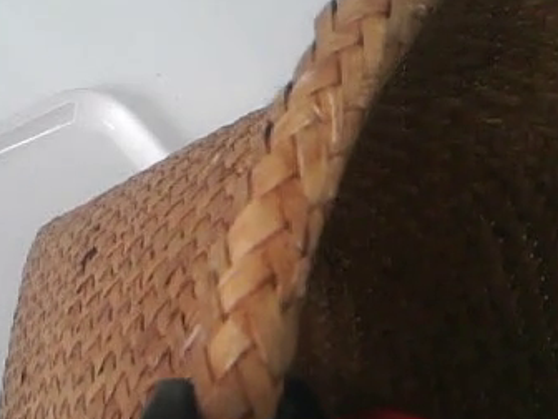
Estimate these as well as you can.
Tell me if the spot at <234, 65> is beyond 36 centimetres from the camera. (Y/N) Y
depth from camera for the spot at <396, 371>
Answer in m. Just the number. 0.260
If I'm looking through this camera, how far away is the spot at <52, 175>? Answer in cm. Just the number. 39.6
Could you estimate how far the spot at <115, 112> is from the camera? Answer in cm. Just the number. 43.0
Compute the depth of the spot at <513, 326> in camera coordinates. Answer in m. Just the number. 0.249
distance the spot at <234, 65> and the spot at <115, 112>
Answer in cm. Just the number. 9.2
